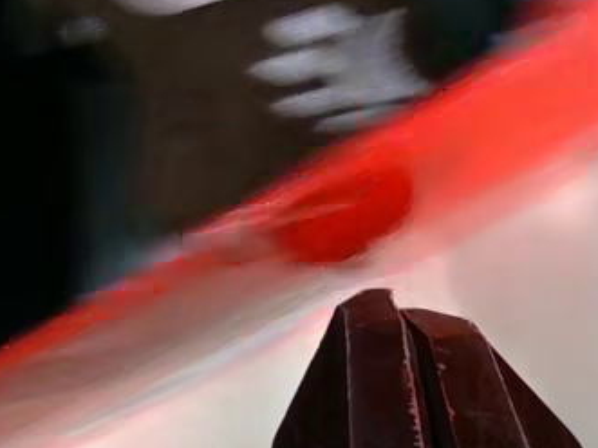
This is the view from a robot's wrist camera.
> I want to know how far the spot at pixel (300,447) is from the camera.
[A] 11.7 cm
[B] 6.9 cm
B
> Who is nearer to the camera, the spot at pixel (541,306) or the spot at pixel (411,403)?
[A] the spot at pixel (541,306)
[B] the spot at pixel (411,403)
B
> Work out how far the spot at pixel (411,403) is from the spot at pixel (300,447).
1.2 cm
